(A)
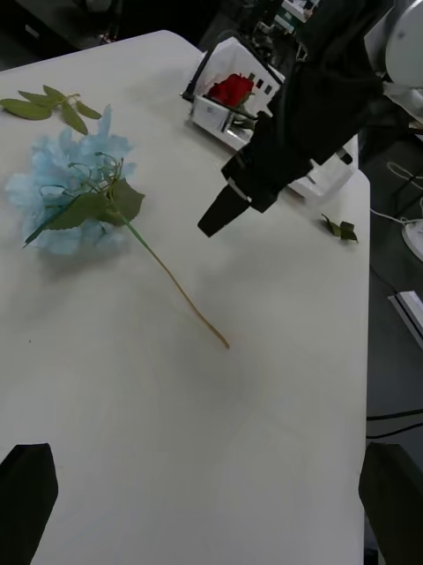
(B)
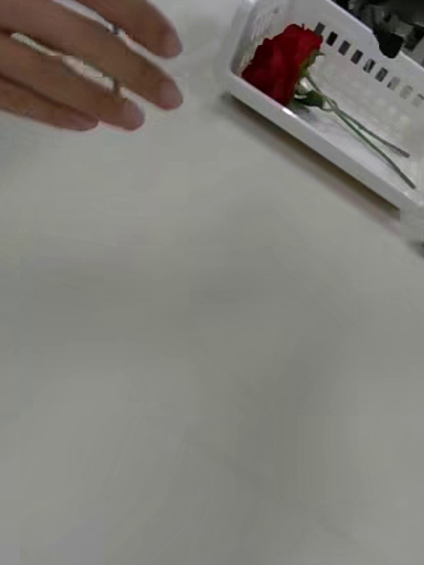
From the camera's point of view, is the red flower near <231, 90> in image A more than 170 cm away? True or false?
false
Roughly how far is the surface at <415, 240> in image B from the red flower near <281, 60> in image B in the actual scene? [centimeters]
30.4
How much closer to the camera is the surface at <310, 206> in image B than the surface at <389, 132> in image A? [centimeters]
138.2
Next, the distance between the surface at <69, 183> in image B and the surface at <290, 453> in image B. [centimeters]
31.8
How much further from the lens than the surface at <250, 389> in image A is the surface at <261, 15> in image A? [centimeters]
58.9
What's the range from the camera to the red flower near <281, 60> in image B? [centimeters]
71.4
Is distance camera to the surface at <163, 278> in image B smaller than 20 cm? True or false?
false
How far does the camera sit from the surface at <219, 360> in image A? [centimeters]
41.6
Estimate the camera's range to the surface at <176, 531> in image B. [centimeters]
33.5
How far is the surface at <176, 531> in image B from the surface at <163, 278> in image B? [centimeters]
22.1
